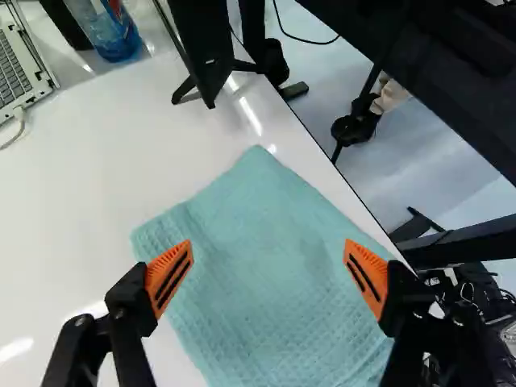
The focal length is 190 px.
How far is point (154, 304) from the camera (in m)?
0.12
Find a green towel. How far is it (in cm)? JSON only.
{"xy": [267, 267], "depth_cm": 20.3}
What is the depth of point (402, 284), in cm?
10.6
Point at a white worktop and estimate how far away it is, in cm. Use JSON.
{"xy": [81, 185], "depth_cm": 24.7}
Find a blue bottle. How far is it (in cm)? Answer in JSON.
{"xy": [116, 36], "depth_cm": 30.6}
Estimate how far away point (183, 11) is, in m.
0.16
